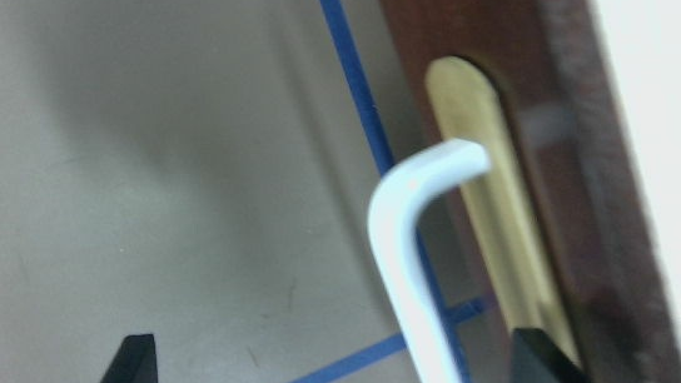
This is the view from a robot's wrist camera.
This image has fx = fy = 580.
Please report the distance between the fingertips and the white handle. Roughly is fine.

About 6 centimetres.

